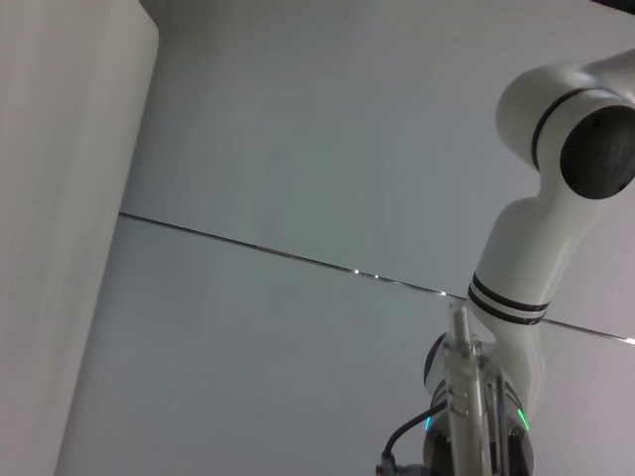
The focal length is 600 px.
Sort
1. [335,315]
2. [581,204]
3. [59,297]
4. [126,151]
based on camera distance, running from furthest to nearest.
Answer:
[335,315] → [126,151] → [59,297] → [581,204]

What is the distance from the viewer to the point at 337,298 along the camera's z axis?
2.477ft

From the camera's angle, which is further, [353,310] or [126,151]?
[353,310]

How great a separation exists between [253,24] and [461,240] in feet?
1.202

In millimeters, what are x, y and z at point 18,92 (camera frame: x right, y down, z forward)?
(-176, -84, 349)

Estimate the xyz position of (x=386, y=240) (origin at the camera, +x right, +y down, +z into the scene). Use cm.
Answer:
(7.8, 0.2, 75.3)

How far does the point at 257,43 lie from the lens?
2.356 feet

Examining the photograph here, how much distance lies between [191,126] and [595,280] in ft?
1.786

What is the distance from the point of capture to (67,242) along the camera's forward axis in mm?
530

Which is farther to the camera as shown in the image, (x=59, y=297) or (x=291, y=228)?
(x=291, y=228)

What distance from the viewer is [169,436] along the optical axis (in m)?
0.760

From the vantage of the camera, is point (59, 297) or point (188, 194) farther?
point (188, 194)

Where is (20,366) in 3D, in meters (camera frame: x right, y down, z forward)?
(-0.246, 0.103, 0.492)

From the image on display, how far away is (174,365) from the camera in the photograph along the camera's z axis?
751mm

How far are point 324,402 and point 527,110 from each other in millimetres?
493

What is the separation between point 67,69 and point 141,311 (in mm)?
385

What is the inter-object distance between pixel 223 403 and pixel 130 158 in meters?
0.321

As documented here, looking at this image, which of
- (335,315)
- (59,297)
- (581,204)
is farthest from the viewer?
(335,315)

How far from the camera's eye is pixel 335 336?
760mm

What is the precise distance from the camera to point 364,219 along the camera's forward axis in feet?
2.454

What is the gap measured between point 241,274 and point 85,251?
0.197 m

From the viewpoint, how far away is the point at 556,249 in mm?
425

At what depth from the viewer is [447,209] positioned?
2.479 feet
